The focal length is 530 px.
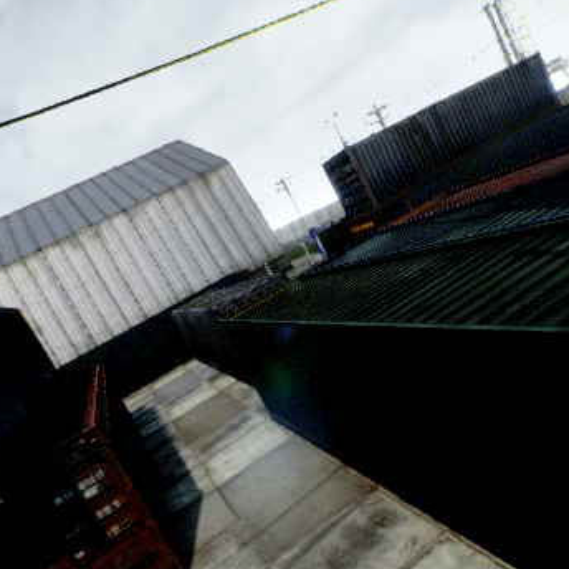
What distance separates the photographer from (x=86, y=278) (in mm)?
42191

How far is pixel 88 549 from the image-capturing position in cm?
831

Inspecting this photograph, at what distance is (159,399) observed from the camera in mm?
23939

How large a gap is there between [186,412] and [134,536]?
1077 centimetres

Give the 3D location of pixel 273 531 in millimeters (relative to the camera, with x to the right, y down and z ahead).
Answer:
(-177, 4156, 8733)

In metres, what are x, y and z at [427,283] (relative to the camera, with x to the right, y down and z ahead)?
(1.88, 0.00, 6.94)

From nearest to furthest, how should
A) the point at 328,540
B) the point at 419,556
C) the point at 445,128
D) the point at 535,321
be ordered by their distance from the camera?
the point at 535,321, the point at 419,556, the point at 328,540, the point at 445,128

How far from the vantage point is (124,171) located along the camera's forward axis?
5321 centimetres

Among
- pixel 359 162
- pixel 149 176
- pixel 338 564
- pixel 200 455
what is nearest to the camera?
pixel 338 564

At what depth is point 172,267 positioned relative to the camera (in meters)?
43.9

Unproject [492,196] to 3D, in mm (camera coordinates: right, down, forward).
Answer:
(4096, -1733, 10452)

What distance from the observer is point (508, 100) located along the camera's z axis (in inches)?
1023

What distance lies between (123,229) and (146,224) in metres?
1.90

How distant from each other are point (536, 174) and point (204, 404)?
13.2 metres

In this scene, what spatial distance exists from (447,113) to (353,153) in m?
5.43

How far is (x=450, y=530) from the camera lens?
6.68m

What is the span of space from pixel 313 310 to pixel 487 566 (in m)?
4.62

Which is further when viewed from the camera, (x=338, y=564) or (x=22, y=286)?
(x=22, y=286)

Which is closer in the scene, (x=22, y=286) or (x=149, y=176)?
(x=22, y=286)

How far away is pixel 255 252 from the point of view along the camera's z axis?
150 ft

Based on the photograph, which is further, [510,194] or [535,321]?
[510,194]

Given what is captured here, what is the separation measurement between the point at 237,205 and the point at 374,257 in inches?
1452

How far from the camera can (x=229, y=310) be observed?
16864 mm
